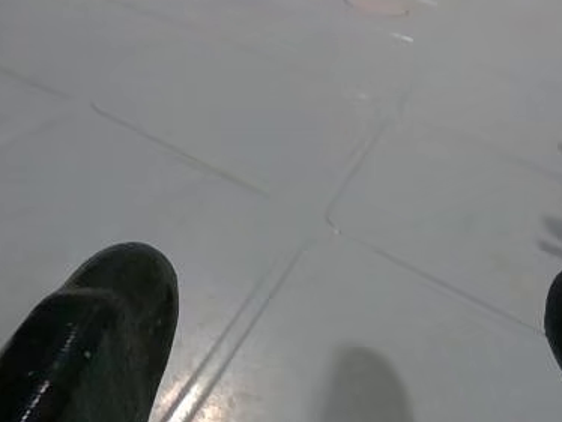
What's the camera's distance to the spot at 163,149? Tell me briefly.
Answer: 23.1 cm, roughly.
What distance separates the spot at 301,292 from the camera? Tell me briefly.
Answer: It's 17.4 cm away.
the spot at 331,373 or the spot at 465,211 nearer to camera
Tell me briefly.
Answer: The spot at 331,373 is in front.
Depth reading at the spot at 18,21? Tell me briefly.
Answer: Approximately 31.7 cm.
Distance of the spot at 367,355 from the lens? Tell me briefly.
Answer: Maybe 15.7 cm.
Guess how far the spot at 227,284 is from the lens. Tell me briefly.
Answer: 17.3 cm or so.
